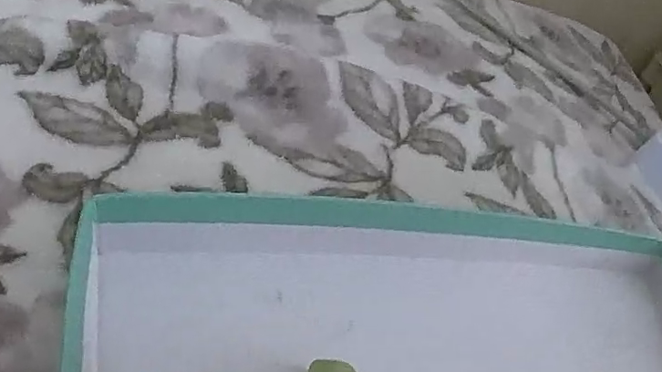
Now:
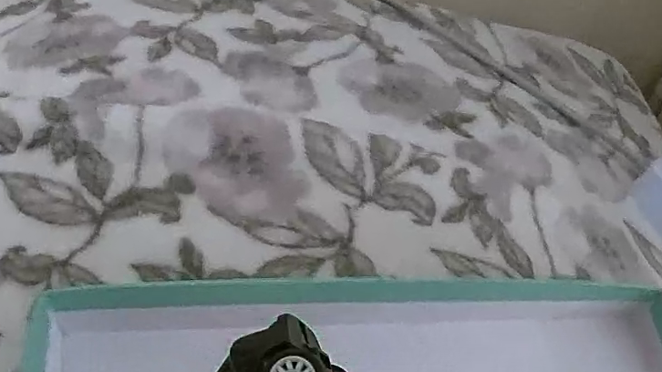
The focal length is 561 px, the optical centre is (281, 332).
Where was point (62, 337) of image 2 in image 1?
[102, 252]
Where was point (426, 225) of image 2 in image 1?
[458, 170]
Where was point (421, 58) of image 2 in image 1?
[438, 20]
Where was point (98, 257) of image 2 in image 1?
[133, 177]
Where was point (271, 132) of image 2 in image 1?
[308, 69]
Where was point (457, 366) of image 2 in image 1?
[501, 303]
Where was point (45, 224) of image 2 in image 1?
[72, 143]
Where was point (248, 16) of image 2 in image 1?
out of view
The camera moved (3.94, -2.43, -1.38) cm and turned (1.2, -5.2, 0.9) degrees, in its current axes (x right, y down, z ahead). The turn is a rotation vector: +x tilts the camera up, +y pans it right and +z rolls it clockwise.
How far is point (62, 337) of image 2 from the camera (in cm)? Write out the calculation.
In image 1: (102, 252)
Lens distortion: too large to triangulate
Depth ≈ 21.0 cm
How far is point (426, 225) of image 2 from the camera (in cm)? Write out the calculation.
In image 1: (458, 170)
Lens distortion: too large to triangulate
Depth ≈ 27.2 cm
